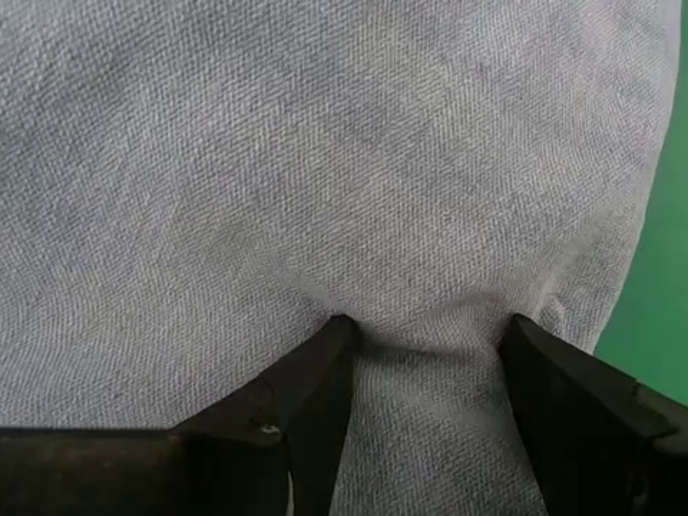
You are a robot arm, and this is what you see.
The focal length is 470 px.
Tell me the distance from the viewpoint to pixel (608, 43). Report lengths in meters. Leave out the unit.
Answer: 0.104
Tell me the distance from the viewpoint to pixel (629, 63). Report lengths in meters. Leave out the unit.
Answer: 0.106
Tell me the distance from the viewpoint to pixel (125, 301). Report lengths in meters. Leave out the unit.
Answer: 0.108
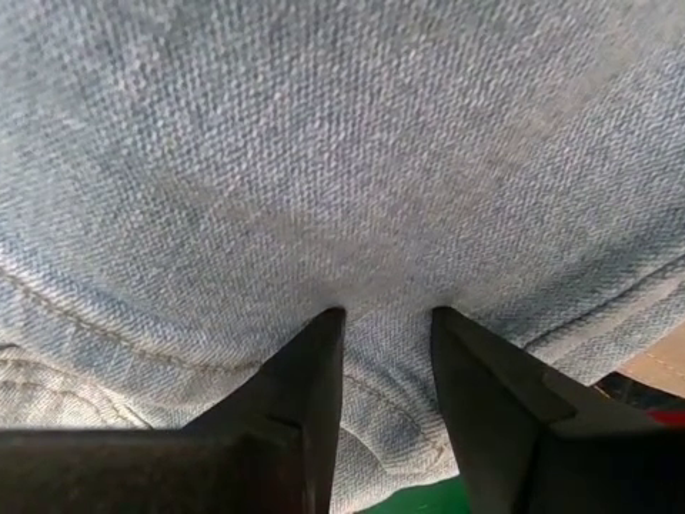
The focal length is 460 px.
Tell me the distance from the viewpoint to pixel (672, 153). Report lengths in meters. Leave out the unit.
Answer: 0.088
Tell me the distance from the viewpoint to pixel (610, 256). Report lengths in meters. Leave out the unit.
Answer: 0.099
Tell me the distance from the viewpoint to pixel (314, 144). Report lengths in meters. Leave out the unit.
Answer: 0.078
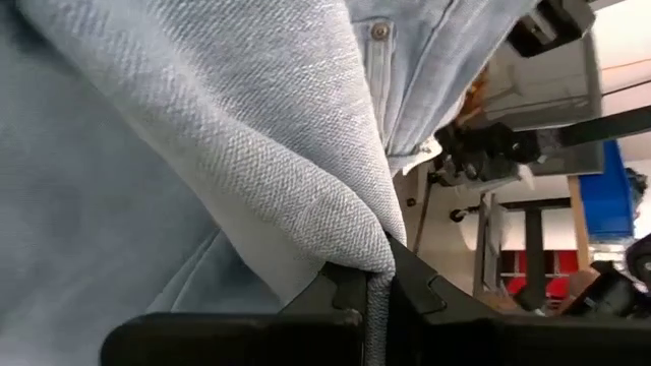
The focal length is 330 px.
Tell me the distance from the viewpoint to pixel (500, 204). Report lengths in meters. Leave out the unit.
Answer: 2.728
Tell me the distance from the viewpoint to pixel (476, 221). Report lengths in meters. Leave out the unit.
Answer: 2.978
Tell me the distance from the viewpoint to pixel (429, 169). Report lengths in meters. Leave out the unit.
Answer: 2.641
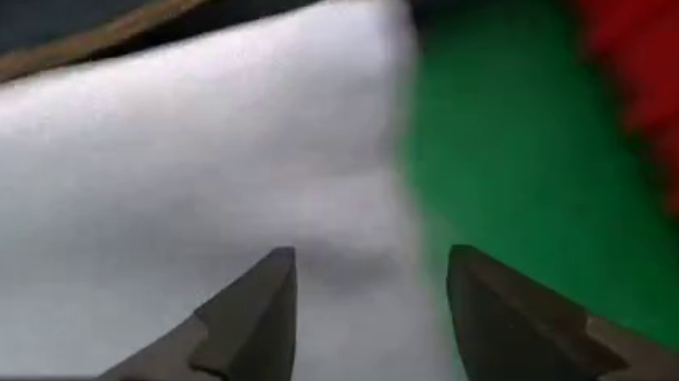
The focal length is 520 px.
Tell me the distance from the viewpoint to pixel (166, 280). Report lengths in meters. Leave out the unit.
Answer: 0.120
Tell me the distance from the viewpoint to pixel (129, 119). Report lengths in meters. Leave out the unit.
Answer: 0.120
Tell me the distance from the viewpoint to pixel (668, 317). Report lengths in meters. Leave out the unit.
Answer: 0.174
